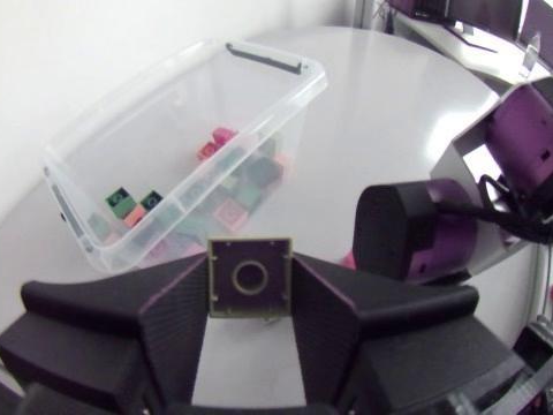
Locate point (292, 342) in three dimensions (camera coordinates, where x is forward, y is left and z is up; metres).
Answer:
(0.270, -0.021, -0.154)

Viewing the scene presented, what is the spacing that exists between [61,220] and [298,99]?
16.92 inches

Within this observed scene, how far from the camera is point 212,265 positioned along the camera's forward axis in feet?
0.320

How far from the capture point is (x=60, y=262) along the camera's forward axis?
0.303 meters

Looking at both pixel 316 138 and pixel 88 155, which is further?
pixel 316 138

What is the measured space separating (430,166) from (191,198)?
417 millimetres

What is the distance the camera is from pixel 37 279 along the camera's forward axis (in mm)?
281

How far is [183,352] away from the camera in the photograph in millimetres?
66

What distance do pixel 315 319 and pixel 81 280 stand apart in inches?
14.66

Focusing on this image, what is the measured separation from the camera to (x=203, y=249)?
279 millimetres

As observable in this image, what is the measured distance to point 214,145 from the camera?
15.68 inches

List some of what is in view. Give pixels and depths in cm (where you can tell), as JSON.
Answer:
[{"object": "pale olive square brick", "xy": [250, 287], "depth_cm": 9.9}, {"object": "clear plastic container", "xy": [272, 75]}]

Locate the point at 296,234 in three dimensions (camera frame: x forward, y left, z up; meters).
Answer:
(0.343, -0.027, -0.036)

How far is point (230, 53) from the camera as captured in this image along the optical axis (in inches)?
12.01

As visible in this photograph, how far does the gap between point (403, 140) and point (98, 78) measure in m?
0.627

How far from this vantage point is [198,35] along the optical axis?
1.785 feet

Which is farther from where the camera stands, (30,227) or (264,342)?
(30,227)

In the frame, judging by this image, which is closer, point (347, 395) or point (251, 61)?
point (347, 395)
